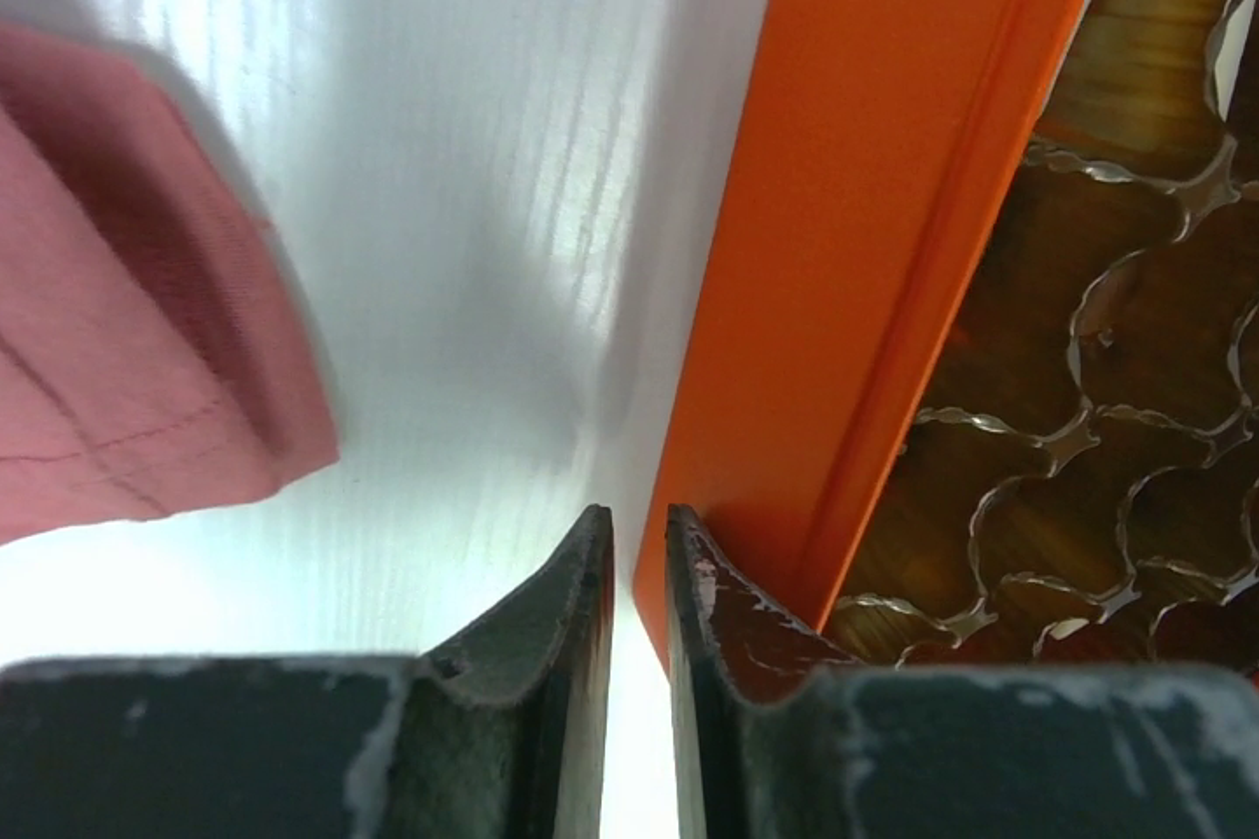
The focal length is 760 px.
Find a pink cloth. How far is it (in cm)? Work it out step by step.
Location: (109, 392)
Edge pixels: (116, 58), (116, 518)
Size in pixels = 518 - 58 = 460 px
Physical size ≈ 6.4 cm
Depth = focal length × physical size / size in pixels = 760 × 6.4 / 460 = 10.6 cm
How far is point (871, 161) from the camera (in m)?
0.101
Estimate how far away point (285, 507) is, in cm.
14.1
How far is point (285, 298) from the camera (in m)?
0.118
